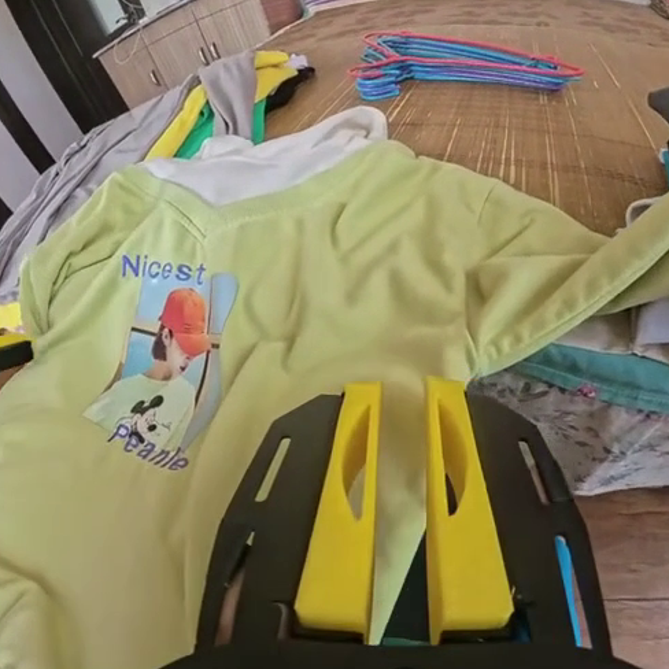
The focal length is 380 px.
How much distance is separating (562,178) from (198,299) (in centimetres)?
39.3

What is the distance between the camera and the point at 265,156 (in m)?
0.429

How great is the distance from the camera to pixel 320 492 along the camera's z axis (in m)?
0.078

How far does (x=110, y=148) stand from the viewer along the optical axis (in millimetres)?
730

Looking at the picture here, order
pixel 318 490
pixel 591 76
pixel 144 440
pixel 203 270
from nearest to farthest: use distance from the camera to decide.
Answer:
1. pixel 318 490
2. pixel 144 440
3. pixel 203 270
4. pixel 591 76

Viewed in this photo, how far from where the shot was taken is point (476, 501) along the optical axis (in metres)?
0.070

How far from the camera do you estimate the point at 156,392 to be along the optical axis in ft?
1.116

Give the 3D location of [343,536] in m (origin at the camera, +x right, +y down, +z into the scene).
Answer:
(0.001, 0.039, 0.067)

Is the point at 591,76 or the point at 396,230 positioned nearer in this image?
the point at 396,230

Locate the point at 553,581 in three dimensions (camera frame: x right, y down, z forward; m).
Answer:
(0.038, 0.044, 0.051)

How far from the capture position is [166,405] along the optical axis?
0.329 meters

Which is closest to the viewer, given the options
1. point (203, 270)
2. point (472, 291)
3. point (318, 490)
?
point (318, 490)

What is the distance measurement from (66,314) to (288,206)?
289 mm

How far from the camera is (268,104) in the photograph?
2.222 feet

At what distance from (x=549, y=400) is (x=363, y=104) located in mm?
549

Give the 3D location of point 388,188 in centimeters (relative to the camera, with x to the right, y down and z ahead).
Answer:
(4.9, -14.3, 35.9)

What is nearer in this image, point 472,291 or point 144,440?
point 472,291

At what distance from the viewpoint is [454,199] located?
32.6 centimetres

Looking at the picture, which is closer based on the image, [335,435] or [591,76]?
[335,435]

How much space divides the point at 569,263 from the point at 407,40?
0.786m

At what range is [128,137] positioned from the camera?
0.741 m

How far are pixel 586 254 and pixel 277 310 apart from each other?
0.789 feet

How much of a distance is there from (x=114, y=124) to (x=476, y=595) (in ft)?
3.993
